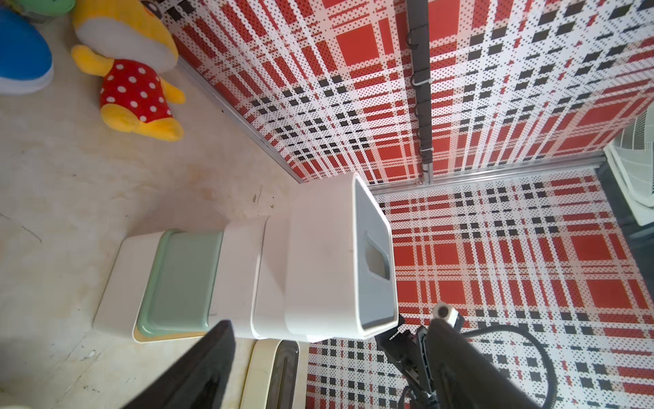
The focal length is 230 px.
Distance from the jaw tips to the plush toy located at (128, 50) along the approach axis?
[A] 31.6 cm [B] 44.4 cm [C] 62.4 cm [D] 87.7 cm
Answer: [A] 31.6 cm
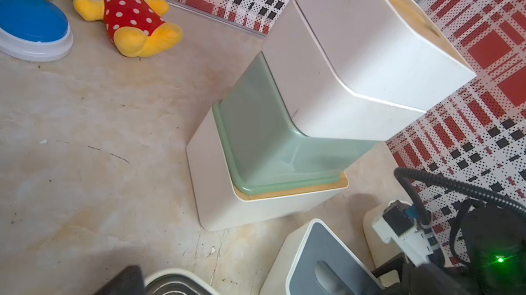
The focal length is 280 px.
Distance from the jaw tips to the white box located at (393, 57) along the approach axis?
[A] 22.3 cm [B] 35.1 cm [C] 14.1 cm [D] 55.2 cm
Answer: [C] 14.1 cm
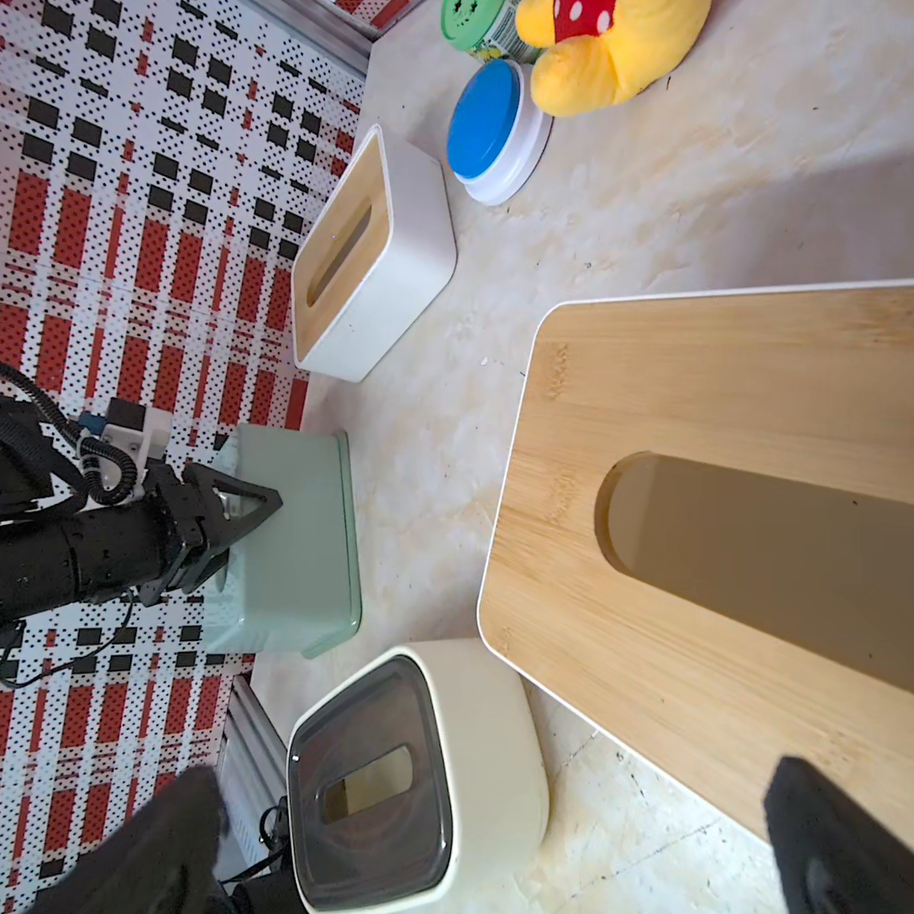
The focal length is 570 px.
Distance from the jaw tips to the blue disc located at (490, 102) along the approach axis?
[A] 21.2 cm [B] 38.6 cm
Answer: [B] 38.6 cm
